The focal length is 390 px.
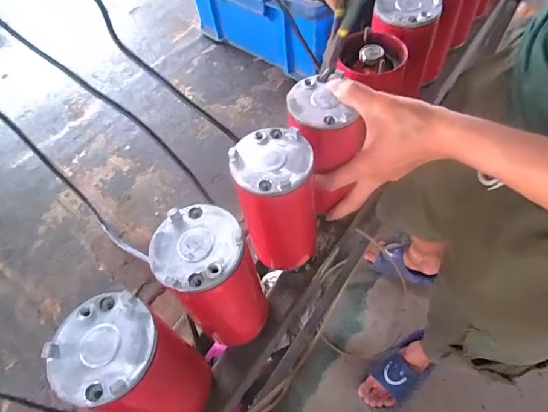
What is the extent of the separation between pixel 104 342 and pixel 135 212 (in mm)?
284

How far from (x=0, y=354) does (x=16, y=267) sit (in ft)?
0.354

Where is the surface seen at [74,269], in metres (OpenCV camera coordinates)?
(-0.252, 0.080, 0.496)

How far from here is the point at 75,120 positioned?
0.646m

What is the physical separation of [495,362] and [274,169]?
20.75 inches

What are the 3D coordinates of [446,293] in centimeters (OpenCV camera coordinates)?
(26.6, 13.4, 60.2)

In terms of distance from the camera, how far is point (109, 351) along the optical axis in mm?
271

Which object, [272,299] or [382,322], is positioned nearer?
[272,299]

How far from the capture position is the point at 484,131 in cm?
34.3

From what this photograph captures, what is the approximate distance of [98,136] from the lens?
0.623 metres

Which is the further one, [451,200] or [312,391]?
[312,391]

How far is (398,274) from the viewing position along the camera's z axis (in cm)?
127.9

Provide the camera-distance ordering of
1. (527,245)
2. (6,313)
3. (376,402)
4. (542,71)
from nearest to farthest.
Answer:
(542,71) < (527,245) < (6,313) < (376,402)

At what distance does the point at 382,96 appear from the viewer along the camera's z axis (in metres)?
0.369

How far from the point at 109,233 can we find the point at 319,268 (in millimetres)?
280

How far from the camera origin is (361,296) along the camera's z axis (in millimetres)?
1301

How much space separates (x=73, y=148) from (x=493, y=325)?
68.6cm

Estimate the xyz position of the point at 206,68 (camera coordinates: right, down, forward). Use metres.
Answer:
(-0.121, -0.248, 0.706)

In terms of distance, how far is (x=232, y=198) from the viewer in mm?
551

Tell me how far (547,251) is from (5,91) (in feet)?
2.812

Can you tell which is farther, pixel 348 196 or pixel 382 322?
pixel 382 322

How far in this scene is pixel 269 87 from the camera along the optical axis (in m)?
0.666

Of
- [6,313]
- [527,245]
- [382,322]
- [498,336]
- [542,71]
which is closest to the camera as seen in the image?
[542,71]
